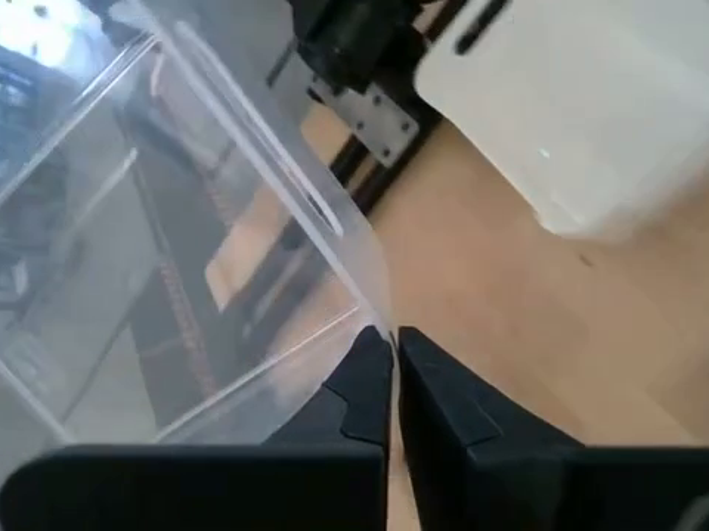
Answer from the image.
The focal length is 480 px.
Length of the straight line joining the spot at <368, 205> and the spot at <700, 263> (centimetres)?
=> About 29.6 cm apart.
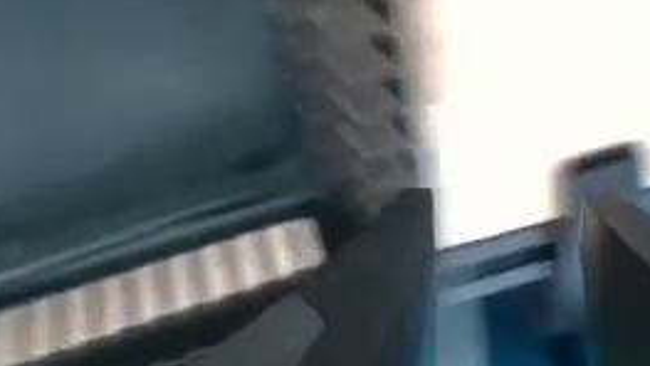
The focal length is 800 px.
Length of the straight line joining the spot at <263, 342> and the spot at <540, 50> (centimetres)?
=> About 13.1 cm apart.
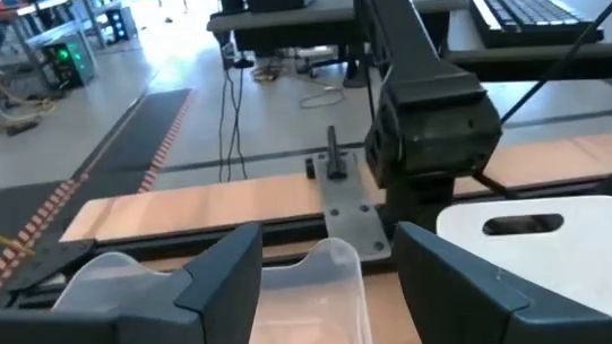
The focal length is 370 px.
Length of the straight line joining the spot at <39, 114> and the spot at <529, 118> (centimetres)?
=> About 310.1 cm apart.
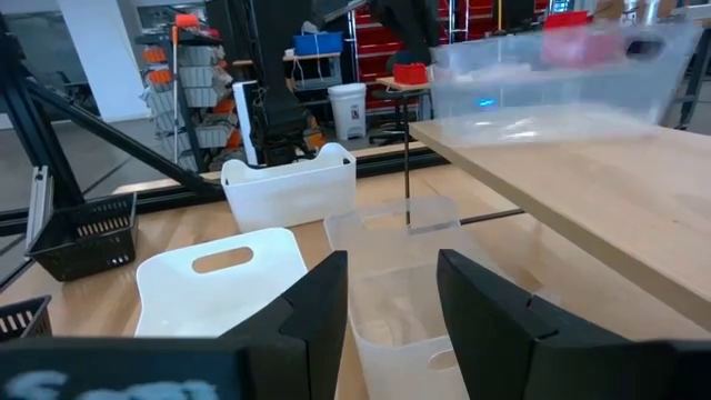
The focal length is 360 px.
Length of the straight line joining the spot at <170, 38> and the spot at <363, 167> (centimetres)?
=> About 193.8 cm apart.
